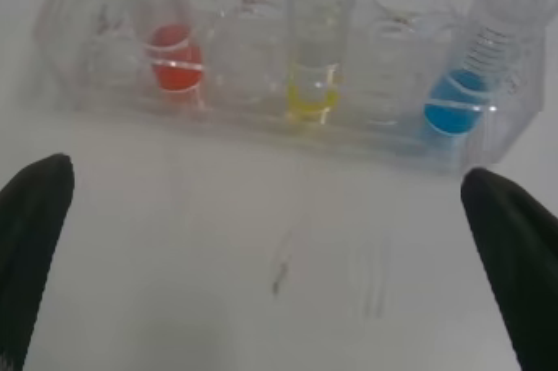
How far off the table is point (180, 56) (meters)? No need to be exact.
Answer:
approx. 0.05 metres
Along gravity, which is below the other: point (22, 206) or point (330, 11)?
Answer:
point (330, 11)
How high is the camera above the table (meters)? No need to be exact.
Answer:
approx. 0.28 metres
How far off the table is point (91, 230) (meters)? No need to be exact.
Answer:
approx. 0.00 metres
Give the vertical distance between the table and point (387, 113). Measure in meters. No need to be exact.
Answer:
approx. 0.00 metres
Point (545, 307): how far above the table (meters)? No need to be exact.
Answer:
approx. 0.19 metres
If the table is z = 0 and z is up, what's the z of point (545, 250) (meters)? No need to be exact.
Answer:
approx. 0.19 metres
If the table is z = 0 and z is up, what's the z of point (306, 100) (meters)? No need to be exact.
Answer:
approx. 0.03 metres
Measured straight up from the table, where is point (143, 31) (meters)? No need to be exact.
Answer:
approx. 0.05 metres
